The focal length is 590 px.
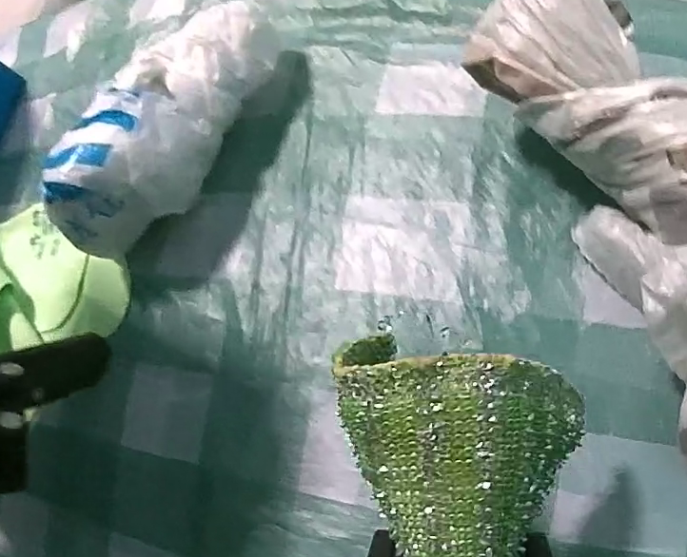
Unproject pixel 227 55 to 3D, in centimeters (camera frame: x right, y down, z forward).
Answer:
(-3.9, -7.3, 17.9)

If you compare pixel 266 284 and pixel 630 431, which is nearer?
pixel 630 431

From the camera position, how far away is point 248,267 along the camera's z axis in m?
0.18

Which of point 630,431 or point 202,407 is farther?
point 202,407

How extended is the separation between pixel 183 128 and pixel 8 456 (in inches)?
4.15

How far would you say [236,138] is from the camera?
20.4 cm

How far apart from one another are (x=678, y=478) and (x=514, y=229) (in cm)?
8.0

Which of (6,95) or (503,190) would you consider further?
(6,95)

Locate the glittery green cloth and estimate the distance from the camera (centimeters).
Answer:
(471,494), 8.9 centimeters

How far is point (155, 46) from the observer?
182mm

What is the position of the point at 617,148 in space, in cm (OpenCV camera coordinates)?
(6.0, -3.2, 12.1)

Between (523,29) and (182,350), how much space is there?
0.14m

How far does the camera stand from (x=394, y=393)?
0.09m

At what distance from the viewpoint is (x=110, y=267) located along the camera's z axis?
0.21 meters

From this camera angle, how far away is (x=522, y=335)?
0.15m

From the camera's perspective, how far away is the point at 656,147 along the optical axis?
11.4 centimetres

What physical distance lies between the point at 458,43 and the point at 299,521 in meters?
0.16

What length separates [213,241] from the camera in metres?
0.19
